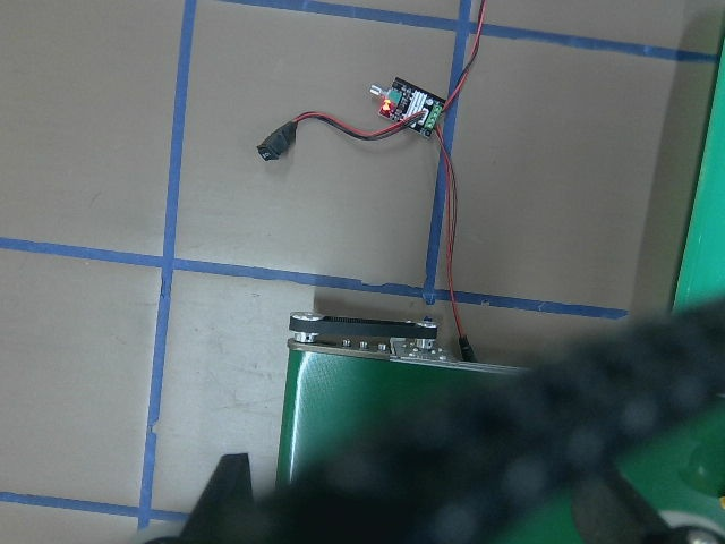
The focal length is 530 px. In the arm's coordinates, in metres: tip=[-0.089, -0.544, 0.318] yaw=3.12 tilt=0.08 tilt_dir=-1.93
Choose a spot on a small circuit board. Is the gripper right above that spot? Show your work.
Small circuit board: pixel (403, 99)
Where the gripper would land: (406, 462)
Error right in the picture: about 0.030 m
Error up in the picture: about 0.199 m
Picture right, in the arm's axes = (cos(yaw), sin(yaw)) = (cos(3.12), sin(3.12)) = (-1.000, 0.022)
Picture up, in the arm's axes = (-sin(yaw), cos(yaw)) = (-0.022, -1.000)
Move = error right * picture right + error up * picture up = 0.030 * (-1.000, 0.022) + 0.199 * (-0.022, -1.000) = (-0.034, -0.198) m
Target = tip + move = (-0.089, -0.544) + (-0.034, -0.198) = (-0.123, -0.742) m
Distance to move = sqrt((-0.034)^2 + (-0.198)^2) = 0.201 m
Lined up (within 0.02 m)? 0.201 >= 0.02, so no
